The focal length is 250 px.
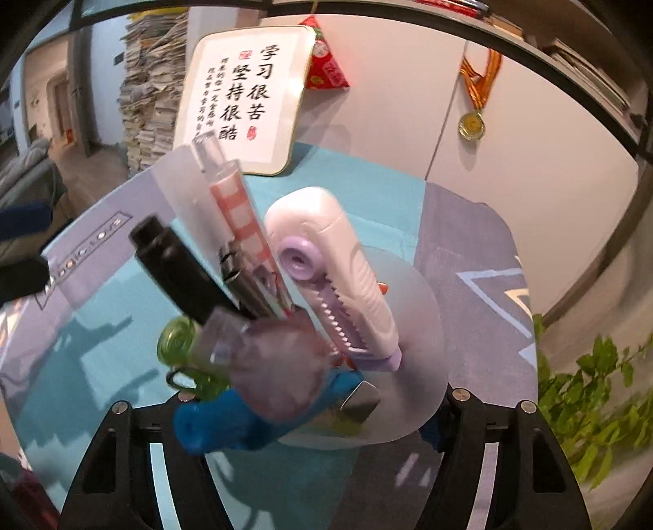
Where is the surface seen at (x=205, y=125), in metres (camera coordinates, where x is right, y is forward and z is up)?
(-0.170, 0.284, 0.219)

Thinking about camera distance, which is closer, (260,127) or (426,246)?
(426,246)

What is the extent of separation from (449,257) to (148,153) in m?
1.48

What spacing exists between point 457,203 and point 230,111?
0.36 metres

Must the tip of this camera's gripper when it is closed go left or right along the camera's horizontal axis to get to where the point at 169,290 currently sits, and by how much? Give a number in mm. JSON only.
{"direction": "left", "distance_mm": 31}

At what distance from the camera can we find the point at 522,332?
7.54 inches

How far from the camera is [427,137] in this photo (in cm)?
46.5

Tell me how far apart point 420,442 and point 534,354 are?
0.16 m

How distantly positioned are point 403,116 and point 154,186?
1.664ft

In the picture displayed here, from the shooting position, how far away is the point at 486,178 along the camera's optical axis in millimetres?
454

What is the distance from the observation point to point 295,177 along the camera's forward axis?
0.32 m

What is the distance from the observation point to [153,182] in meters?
0.29

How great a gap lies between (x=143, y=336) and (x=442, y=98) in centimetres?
61.9

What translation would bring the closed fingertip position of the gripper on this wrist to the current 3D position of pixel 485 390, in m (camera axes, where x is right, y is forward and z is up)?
(0.124, 0.023, -0.051)

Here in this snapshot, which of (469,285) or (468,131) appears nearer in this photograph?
(469,285)

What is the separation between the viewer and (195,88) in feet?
0.85

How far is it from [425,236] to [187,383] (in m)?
0.27

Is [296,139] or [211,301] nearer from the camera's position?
[211,301]

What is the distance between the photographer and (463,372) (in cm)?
16.3

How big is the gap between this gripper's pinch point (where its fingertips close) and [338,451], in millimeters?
64

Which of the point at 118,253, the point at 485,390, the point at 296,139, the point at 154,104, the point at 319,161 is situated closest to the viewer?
the point at 485,390

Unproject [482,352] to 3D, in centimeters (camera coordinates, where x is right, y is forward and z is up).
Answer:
(13.3, 17.6, -6.2)

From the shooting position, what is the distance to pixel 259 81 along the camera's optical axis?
257 millimetres

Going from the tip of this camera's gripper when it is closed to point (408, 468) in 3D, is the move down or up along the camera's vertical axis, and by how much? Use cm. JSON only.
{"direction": "down", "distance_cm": 7.9}

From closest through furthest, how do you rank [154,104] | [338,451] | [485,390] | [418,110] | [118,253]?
1. [338,451]
2. [485,390]
3. [118,253]
4. [418,110]
5. [154,104]

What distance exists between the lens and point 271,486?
3.97 inches

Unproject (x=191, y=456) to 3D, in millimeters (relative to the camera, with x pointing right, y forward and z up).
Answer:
(-36, 48, -48)
